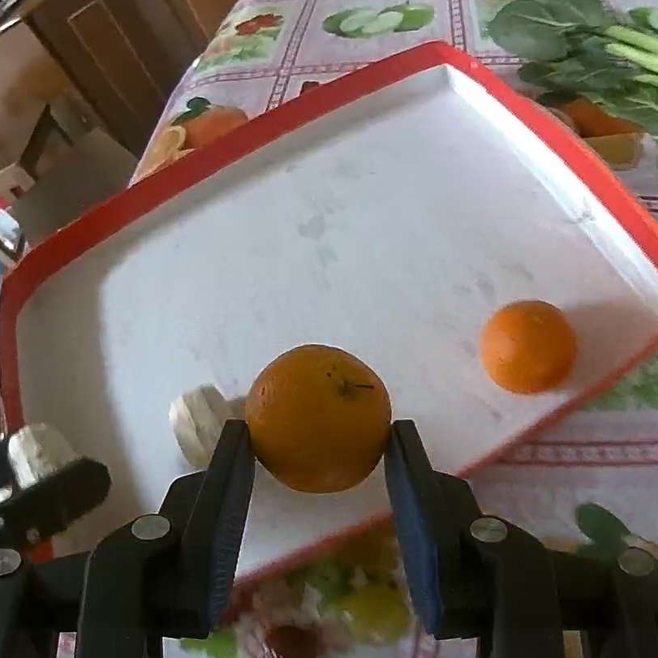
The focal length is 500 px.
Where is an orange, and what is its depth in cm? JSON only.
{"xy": [315, 410], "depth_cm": 10.8}
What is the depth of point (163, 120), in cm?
34.6
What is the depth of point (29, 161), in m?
1.043
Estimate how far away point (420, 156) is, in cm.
24.8
